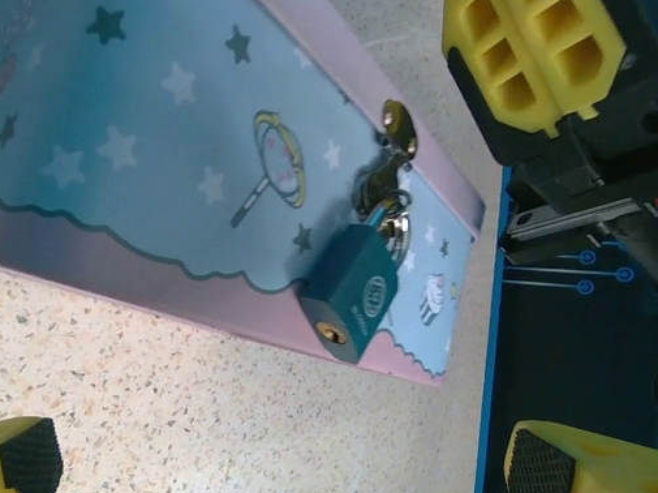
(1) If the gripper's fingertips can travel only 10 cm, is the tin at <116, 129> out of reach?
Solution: No.
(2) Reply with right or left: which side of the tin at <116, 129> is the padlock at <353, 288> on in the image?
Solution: right
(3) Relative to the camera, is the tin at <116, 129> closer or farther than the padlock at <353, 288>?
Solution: closer
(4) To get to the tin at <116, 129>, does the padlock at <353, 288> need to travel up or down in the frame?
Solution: up
